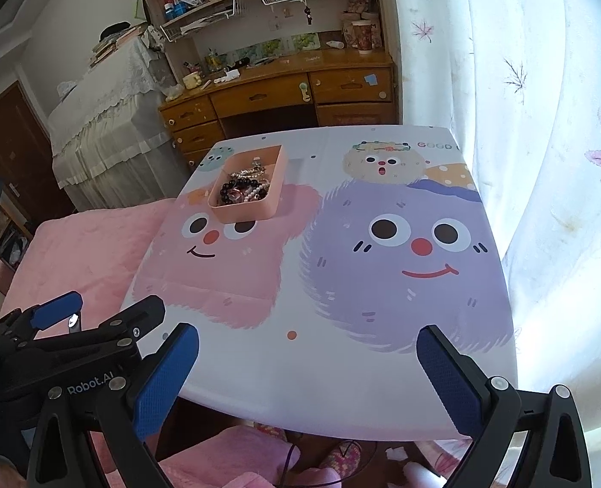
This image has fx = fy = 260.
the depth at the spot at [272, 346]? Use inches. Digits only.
13.1
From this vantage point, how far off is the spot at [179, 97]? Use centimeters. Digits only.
115.0
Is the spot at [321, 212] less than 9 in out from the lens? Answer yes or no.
No
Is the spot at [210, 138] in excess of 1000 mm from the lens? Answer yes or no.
Yes
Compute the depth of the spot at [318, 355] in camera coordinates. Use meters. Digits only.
0.311
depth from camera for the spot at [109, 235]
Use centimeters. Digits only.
84.0
